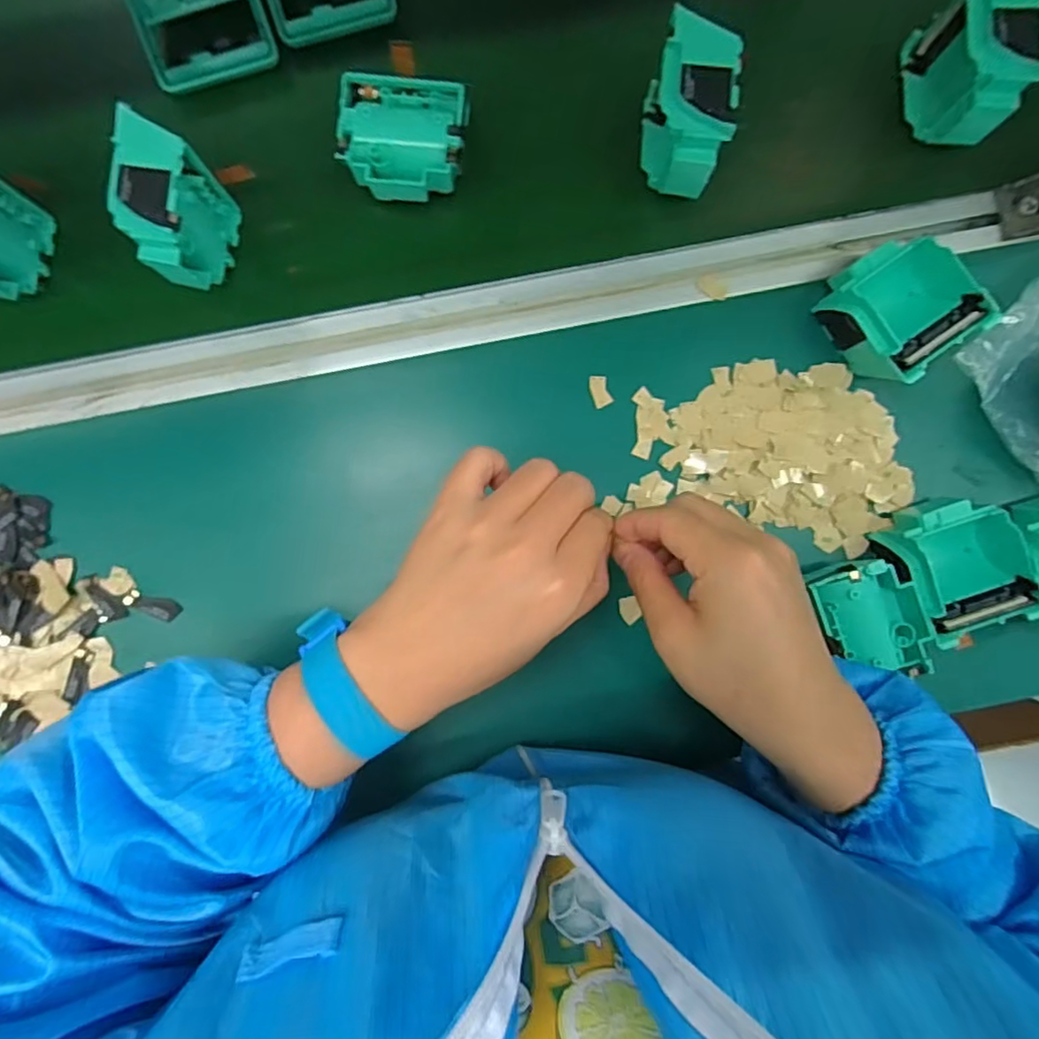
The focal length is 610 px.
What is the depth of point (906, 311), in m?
0.363
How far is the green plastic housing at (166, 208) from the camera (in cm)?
36.9
